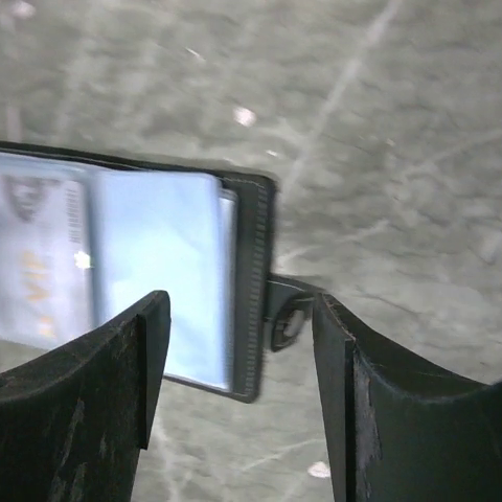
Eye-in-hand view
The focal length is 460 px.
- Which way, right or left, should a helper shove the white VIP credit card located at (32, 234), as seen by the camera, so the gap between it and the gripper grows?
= left
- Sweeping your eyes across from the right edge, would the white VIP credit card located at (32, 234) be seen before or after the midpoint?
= after
